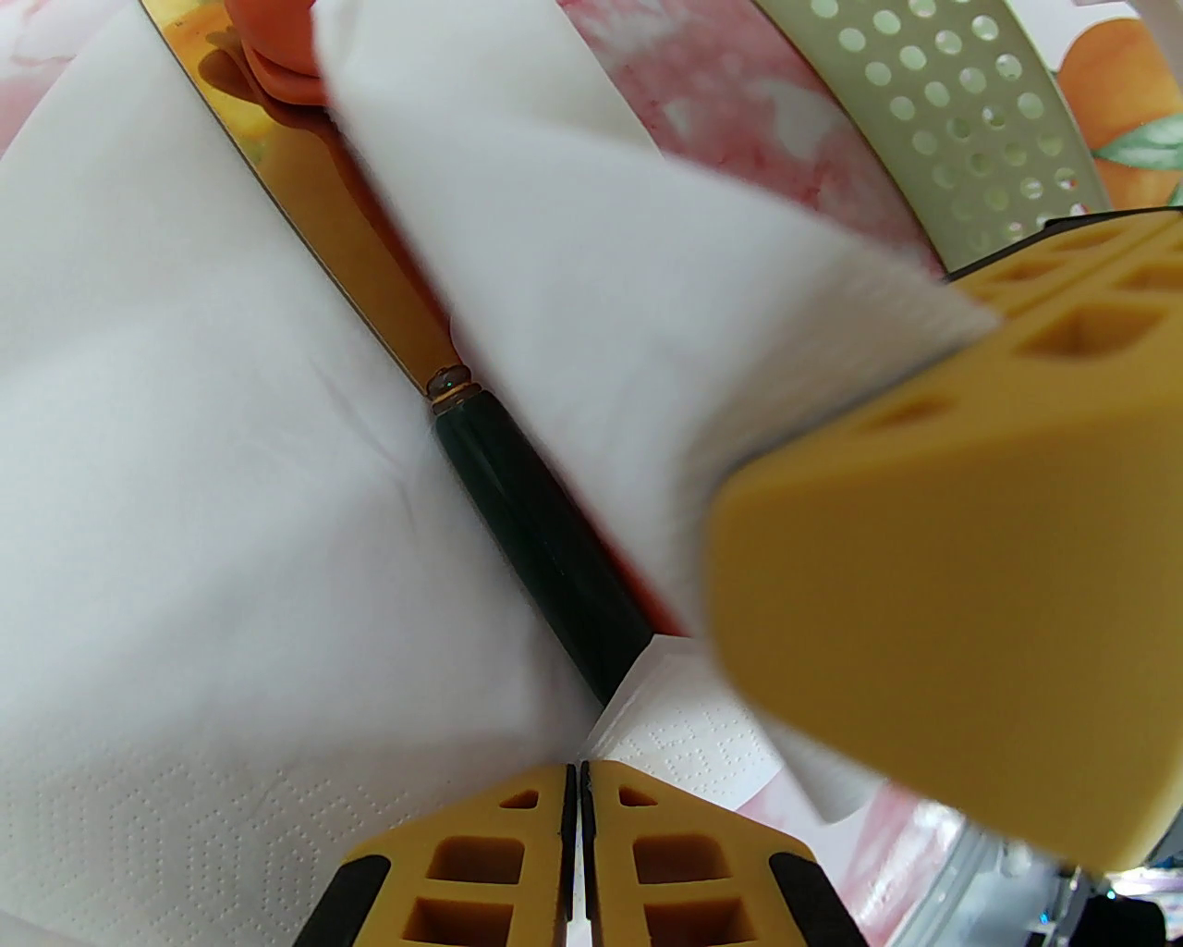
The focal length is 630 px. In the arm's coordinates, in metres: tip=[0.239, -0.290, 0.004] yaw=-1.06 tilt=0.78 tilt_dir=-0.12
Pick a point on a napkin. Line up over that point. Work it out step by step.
Napkin: pixel (273, 643)
Going straight down, the gripper lands at: (544, 763)
Gap right in the picture ≈ -0.041 m
Gap up in the picture ≈ 0.022 m
Picture right, in the arm's axes = (cos(yaw), sin(yaw)) = (cos(-1.06), sin(-1.06)) = (0.489, -0.872)
Picture up, in the arm's axes = (-sin(yaw), cos(yaw)) = (0.872, 0.489)
Move = gap right × picture right + gap up × picture up = -0.041 × (0.489, -0.872) + 0.022 × (0.872, 0.489) = (-0.001, 0.047) m
Target = tip + move = (0.239, -0.290) + (-0.001, 0.047) = (0.238, -0.243) m
Distance to move = √((-0.001)² + 0.047²) = 0.047 m
Lined up already (within 0.02 m)? 0.047 ≥ 0.02, so no
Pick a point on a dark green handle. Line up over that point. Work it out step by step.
Dark green handle: pixel (560, 560)
Going straight down, the gripper lands at: (544, 763)
Gap right in the picture ≈ -0.002 m
Gap up in the picture ≈ 0.033 m
Picture right, in the arm's axes = (cos(yaw), sin(yaw)) = (cos(-1.06), sin(-1.06)) = (0.489, -0.872)
Picture up, in the arm's axes = (-sin(yaw), cos(yaw)) = (0.872, 0.489)
Move = gap right × picture right + gap up × picture up = -0.002 × (0.489, -0.872) + 0.033 × (0.872, 0.489) = (0.028, 0.018) m
Target = tip + move = (0.239, -0.290) + (0.028, 0.018) = (0.267, -0.272) m
Distance to move = √(0.028² + 0.018²) = 0.033 m
Lined up already (within 0.02 m)? 0.033 ≥ 0.02, so no
